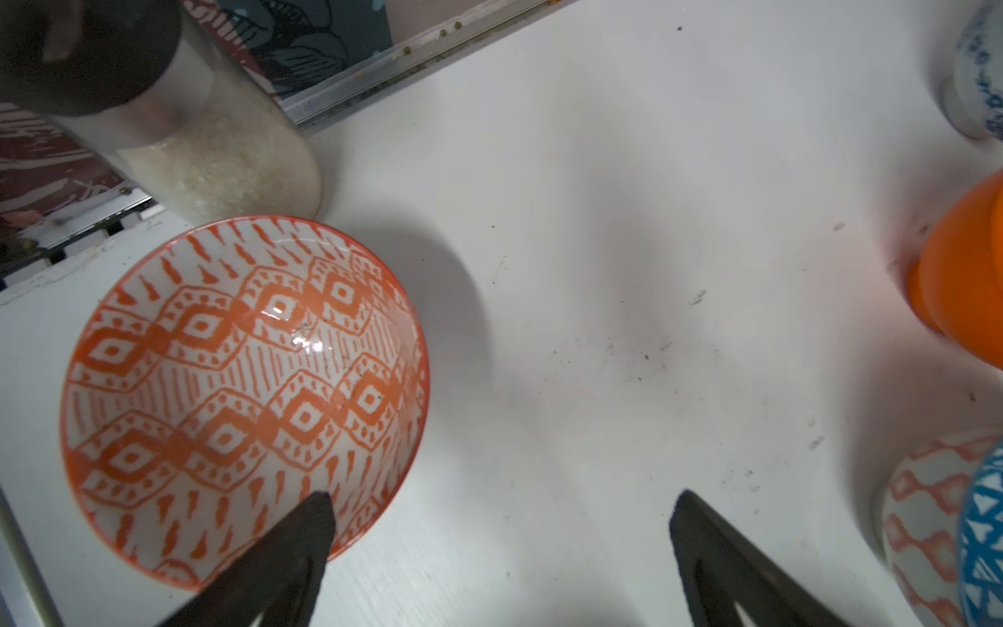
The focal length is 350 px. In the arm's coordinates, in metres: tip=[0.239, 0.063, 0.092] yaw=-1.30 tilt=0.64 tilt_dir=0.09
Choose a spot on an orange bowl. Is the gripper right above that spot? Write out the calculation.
Orange bowl: pixel (245, 388)
Spot straight below the gripper: (474, 443)
Error right in the image ≈ -0.105 m
Error up in the image ≈ 0.027 m
Image right, in the arm's axes = (cos(yaw), sin(yaw)) = (cos(-1.30), sin(-1.30)) = (0.267, -0.964)
Image up, in the arm's axes = (-sin(yaw), cos(yaw)) = (0.964, 0.267)
Move = error right × image right + error up × image up = -0.105 × (0.267, -0.964) + 0.027 × (0.964, 0.267) = (-0.002, 0.108) m
Target = tip + move = (0.239, 0.063) + (-0.002, 0.108) = (0.237, 0.171) m
Length of the move = √((-0.002)² + 0.108²) = 0.108 m
Lined up (within 0.02 m)? 0.108 ≥ 0.02, so no
